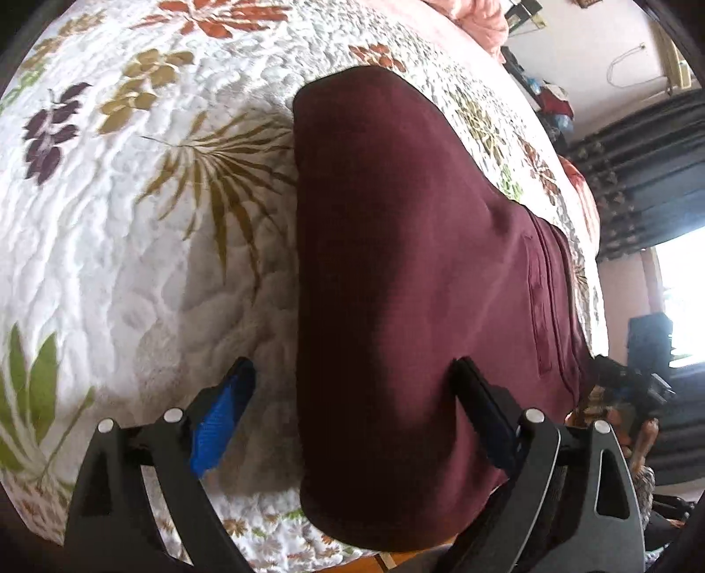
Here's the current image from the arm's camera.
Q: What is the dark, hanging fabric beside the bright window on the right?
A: It is a curtain.
Q: Length of the straight line joining the floral quilt at (132,264) and the point at (328,435) (cm)?
A: The Euclidean distance from the floral quilt at (132,264) to the point at (328,435) measures 10.2 cm.
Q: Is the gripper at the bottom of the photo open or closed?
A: It is open.
Q: Check: the point at (317,341) nearer than 18 cm to camera? Answer yes or no.
A: yes
Q: So is the point at (328,435) further from the camera than 6 cm, would you say? Answer yes or no.
A: yes
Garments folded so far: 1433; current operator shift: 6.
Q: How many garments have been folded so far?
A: 1433 garments
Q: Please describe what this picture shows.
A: A two-fingered gripper is positioned over a piece of maroon fabric, apparently a folded garment, lying on a white quilt with a colourful leaf pattern.
Q: What's the z-distance of the point at (264,263) from the camera (cm)?
A: Along the camera's viewing axis, the point at (264,263) is 11.3 cm out.
